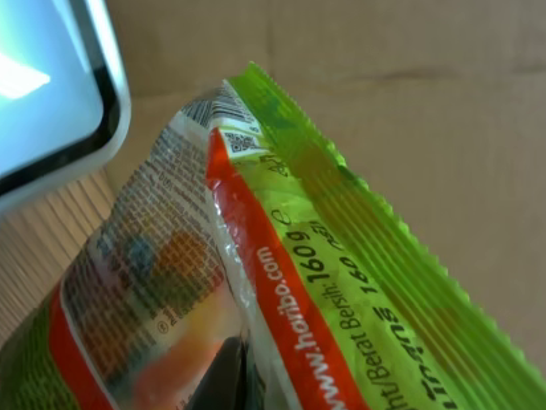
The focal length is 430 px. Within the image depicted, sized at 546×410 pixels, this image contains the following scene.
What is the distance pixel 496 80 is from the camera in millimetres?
184

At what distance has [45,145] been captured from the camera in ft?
0.461

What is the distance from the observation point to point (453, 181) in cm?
21.9

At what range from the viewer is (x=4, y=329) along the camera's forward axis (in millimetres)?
213

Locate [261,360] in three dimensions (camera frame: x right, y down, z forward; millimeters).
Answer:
(-2, 24, 67)

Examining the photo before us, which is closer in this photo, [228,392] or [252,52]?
[228,392]

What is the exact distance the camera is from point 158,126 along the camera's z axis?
25.7 centimetres

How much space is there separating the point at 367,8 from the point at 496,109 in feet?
0.233

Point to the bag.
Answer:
[269, 273]

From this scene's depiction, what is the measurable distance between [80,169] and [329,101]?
121 millimetres

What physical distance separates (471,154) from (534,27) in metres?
0.060

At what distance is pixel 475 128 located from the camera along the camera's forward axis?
0.654ft

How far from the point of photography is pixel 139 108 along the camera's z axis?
0.251 m

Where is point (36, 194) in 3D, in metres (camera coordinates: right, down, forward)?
(-0.081, -0.004, 0.142)

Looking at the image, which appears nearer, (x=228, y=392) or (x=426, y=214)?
(x=228, y=392)

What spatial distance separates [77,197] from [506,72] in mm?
233

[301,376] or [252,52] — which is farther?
[252,52]

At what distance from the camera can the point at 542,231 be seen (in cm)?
22.1
